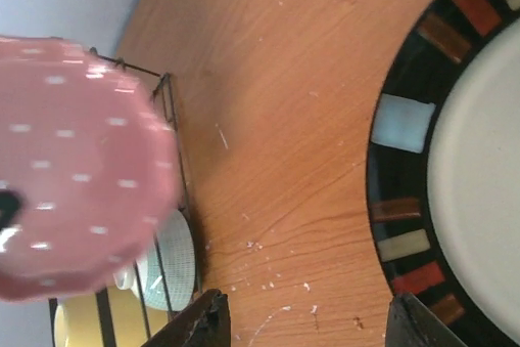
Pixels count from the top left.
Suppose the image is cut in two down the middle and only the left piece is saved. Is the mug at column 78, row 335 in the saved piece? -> Yes
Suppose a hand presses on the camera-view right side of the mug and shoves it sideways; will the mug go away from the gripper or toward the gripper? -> Away from the gripper
